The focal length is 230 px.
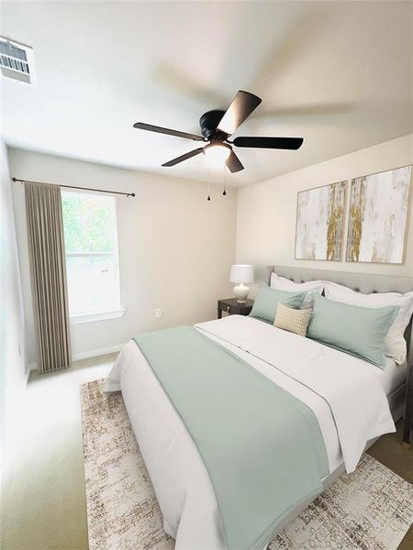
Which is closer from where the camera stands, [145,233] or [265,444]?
[265,444]

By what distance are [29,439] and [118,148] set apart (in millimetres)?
2745

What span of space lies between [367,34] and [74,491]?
2.99 meters

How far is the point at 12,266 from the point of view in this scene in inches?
86.0

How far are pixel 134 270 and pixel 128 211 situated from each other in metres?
0.83

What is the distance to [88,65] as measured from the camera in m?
1.29

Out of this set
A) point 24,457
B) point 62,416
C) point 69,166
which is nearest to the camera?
point 24,457

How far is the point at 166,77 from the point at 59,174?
1958 mm

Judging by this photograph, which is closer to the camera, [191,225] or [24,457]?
[24,457]

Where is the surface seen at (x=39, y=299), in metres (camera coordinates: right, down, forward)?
(-1.91, 0.28, 2.59)

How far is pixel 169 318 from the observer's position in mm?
3627

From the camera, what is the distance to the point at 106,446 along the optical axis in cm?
169

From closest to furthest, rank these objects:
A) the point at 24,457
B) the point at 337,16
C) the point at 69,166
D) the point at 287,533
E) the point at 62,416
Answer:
the point at 337,16 → the point at 287,533 → the point at 24,457 → the point at 62,416 → the point at 69,166

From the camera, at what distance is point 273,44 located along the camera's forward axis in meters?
1.14

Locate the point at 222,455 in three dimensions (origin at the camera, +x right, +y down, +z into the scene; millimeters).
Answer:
(70, 790, 988)

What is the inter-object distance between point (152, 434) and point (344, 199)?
2805mm

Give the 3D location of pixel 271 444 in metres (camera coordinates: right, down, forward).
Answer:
(0.30, 0.79, 1.06)

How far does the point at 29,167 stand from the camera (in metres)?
2.50

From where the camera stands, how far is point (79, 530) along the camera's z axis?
121 centimetres

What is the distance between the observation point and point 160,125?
1896mm

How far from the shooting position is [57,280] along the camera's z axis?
2668 millimetres

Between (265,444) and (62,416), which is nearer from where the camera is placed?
(265,444)

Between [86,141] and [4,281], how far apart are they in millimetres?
1499
